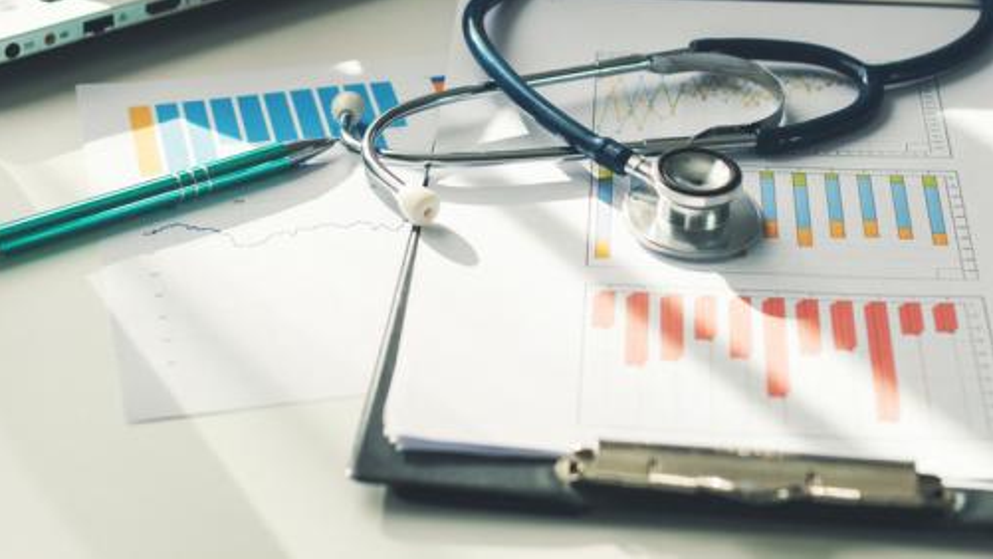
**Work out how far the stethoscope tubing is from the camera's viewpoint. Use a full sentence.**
Along the camera's viewing axis, the stethoscope tubing is 969 millimetres out.

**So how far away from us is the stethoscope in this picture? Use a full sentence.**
The range from the camera to the stethoscope is 880 millimetres.

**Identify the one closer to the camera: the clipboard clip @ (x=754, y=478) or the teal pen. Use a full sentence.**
In the comparison between the clipboard clip @ (x=754, y=478) and the teal pen, the closer to the camera is the clipboard clip.

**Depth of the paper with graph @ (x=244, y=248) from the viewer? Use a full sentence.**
From the viewpoint of this photo, the paper with graph @ (x=244, y=248) is 883 millimetres away.

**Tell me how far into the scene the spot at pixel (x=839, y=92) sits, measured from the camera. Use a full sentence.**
The spot at pixel (x=839, y=92) lies at roughly 956 millimetres from the camera.

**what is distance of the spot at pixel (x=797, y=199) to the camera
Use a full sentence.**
The camera is separated from the spot at pixel (x=797, y=199) by 891 millimetres.

